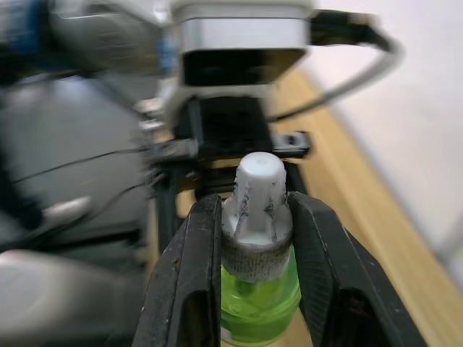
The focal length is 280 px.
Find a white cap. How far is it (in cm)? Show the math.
Position in the image: (256, 215)
Edge pixels: (257, 152), (257, 280)
Size in the image = 280 - 152 = 128 px
Real size ~ 4.3 cm
Depth = focal length * real size / size in the image = 280 * 4.3 / 128 = 9.4 cm
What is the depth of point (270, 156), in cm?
8.9
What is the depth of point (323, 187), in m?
0.355
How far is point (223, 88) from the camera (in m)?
0.138
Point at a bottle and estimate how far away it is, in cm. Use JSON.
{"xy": [261, 293], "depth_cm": 10.5}
